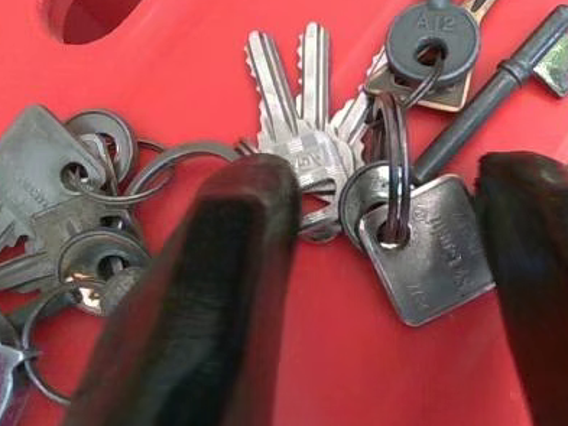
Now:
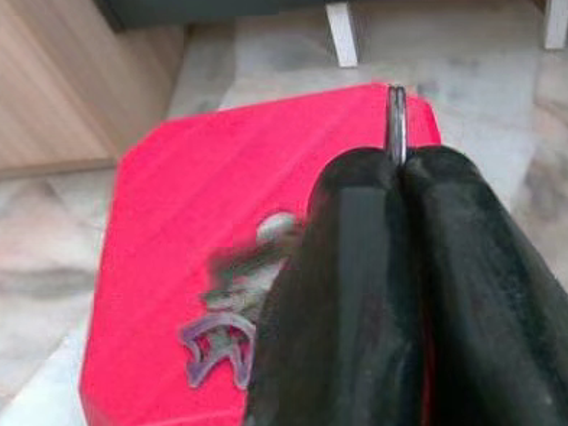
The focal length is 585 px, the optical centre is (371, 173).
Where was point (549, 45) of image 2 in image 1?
out of view
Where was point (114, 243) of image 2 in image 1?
out of view
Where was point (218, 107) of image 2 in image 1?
out of view
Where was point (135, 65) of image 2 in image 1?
out of view
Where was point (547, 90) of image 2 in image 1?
out of view
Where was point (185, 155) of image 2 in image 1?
out of view
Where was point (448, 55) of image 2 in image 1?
out of view
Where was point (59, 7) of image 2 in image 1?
out of view
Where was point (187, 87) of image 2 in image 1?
out of view
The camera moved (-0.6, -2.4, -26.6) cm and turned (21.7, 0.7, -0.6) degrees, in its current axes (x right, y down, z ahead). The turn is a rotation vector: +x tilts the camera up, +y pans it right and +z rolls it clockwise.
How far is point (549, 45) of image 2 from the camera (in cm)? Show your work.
Same point in image 1: out of view, so can't triangulate
Estimated depth ~ 111.0 cm
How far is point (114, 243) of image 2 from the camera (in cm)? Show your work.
Same point in image 1: out of view, so can't triangulate
Estimated depth ~ 43.0 cm
